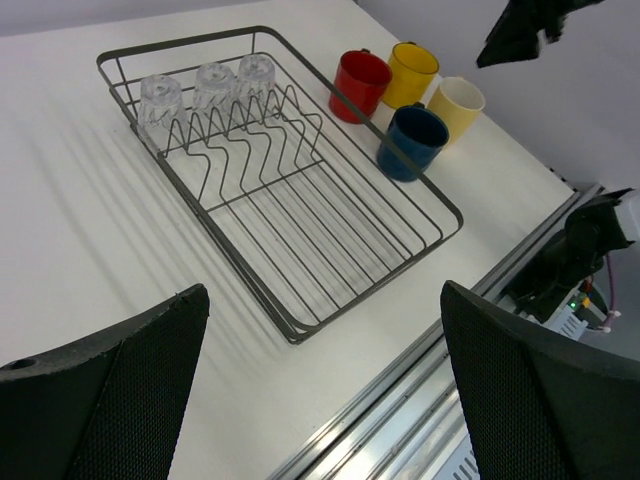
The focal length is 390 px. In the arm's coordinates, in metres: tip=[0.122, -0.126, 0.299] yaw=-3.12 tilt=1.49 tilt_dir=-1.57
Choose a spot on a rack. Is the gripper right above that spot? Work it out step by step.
Rack: at (296, 202)
Going straight down, the gripper lands at: (245, 426)
Offset right in the picture ~ 0.038 m
Offset up in the picture ~ 0.286 m
Picture right, in the arm's axes = (cos(yaw), sin(yaw)) = (cos(-3.12), sin(-3.12)) = (-1.000, -0.022)
Picture up, in the arm's axes = (-sin(yaw), cos(yaw)) = (0.022, -1.000)
Move = offset right * picture right + offset up * picture up = 0.038 * (-1.000, -0.022) + 0.286 * (0.022, -1.000) = (-0.032, -0.287) m
Target = tip + move = (0.122, -0.126) + (-0.032, -0.287) = (0.090, -0.413) m
Distance to move = sqrt((-0.032)**2 + (-0.287)**2) = 0.289 m
Lined up (within 0.02 m)? 0.289 >= 0.02, so no
